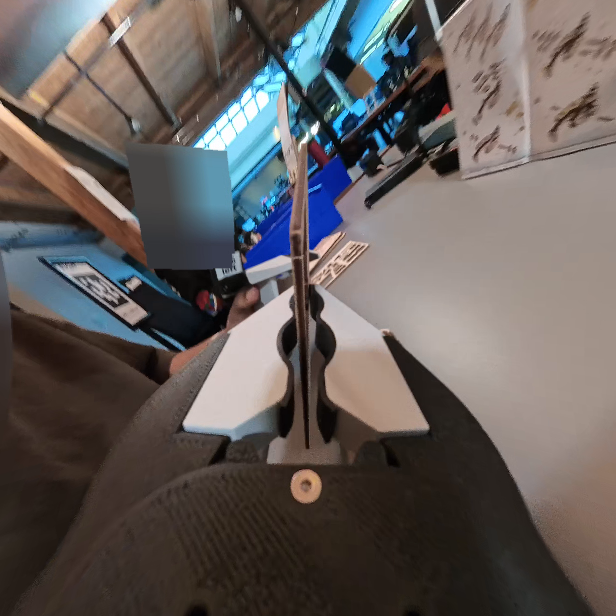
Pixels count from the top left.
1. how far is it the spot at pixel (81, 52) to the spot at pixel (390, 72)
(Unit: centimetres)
341.9 centimetres.
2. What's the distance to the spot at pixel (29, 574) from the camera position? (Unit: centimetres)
16.7 centimetres.
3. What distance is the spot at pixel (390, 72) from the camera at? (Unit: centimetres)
225.0 centimetres.
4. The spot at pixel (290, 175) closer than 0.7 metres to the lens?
No.
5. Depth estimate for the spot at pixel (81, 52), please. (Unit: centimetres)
289.3 centimetres.
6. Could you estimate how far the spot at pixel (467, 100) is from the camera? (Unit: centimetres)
30.8 centimetres.
